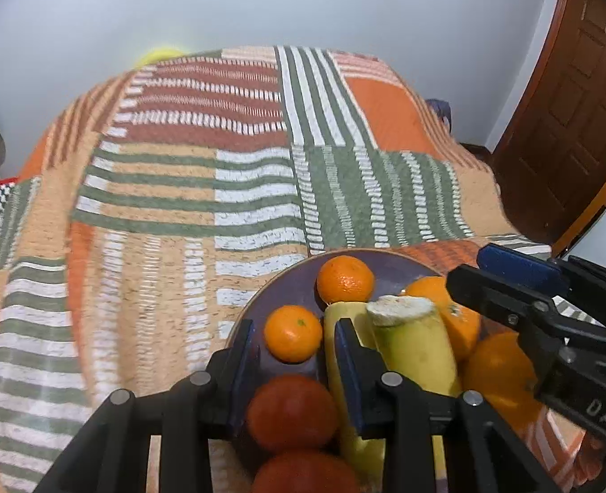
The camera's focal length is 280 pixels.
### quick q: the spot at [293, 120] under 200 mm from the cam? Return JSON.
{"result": false}

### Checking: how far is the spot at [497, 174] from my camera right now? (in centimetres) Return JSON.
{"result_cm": 163.8}

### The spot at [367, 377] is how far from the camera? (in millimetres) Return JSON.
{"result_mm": 78}

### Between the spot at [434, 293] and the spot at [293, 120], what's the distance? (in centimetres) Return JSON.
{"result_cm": 24.6}

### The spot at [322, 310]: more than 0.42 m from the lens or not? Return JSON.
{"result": false}

